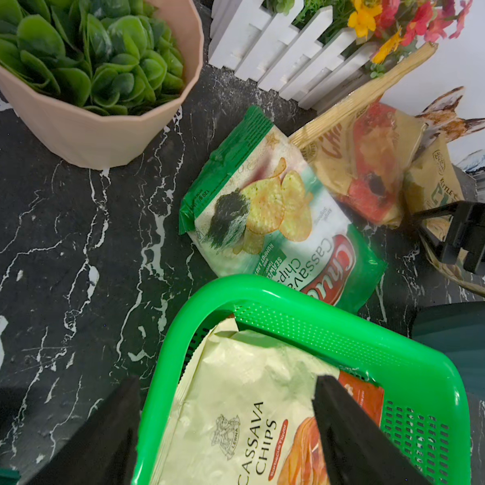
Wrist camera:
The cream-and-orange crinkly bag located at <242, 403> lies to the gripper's right.
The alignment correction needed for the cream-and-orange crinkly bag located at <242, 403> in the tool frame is 0.4 inches right and 6.2 inches down.
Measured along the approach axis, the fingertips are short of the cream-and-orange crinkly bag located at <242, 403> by 3.9 inches.
